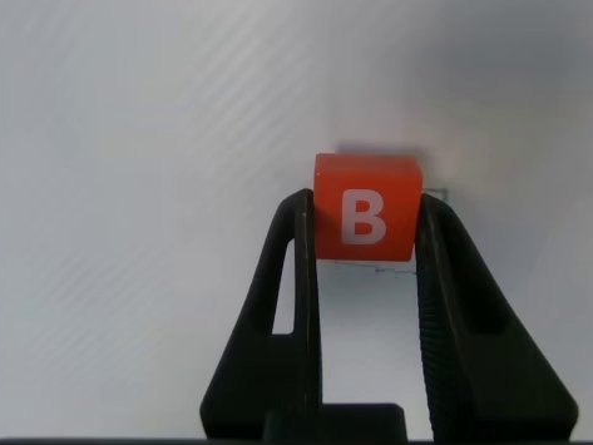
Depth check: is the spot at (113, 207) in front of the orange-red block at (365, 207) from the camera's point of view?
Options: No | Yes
No

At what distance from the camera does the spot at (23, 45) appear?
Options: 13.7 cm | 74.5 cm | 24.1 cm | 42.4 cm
13.7 cm

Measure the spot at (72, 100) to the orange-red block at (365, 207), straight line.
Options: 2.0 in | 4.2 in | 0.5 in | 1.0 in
4.2 in

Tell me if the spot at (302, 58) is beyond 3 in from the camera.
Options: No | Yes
Yes

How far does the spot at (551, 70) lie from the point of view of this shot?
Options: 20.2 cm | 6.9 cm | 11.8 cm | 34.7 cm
11.8 cm

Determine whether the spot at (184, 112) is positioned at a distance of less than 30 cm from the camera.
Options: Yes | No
Yes

